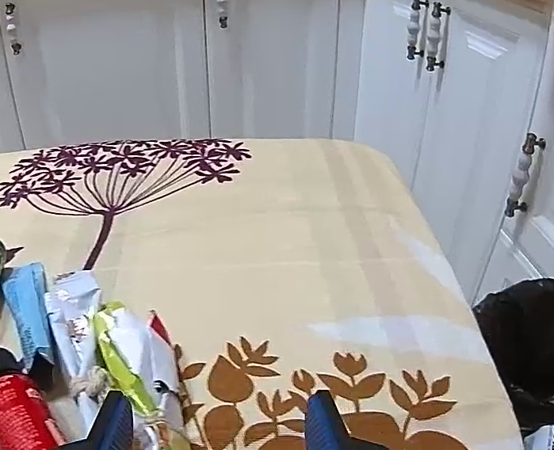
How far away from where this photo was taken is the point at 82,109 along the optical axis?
3.332 ft

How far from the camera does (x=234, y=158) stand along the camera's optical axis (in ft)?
1.06

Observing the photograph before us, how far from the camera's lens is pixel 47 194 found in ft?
0.93

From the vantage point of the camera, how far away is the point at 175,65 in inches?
39.91

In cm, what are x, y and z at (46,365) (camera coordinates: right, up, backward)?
(-8.4, -5.0, -15.9)

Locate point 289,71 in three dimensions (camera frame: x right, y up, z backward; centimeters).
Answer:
(3.4, 35.0, -108.0)

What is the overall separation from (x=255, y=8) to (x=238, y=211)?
847 millimetres

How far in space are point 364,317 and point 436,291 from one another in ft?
0.13

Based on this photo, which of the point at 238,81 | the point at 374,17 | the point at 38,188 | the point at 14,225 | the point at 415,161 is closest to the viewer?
the point at 14,225

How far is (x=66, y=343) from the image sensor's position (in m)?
0.17

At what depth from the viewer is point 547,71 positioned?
0.52m

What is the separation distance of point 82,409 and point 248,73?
1005mm

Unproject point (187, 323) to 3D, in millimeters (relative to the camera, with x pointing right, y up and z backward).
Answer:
(-37, -41, -199)

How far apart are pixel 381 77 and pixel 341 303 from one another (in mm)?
882

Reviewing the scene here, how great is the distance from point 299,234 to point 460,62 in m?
0.59

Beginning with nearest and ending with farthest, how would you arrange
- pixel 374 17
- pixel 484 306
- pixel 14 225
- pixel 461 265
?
pixel 14 225
pixel 484 306
pixel 461 265
pixel 374 17

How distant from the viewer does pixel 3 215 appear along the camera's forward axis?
267 millimetres

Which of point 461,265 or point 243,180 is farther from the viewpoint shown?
point 461,265

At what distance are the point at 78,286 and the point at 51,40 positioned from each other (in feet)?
3.02

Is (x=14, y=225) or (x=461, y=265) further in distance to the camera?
(x=461, y=265)

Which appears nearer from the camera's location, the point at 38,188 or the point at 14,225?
the point at 14,225

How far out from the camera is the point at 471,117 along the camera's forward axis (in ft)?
2.29

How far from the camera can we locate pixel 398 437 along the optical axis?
15.4cm
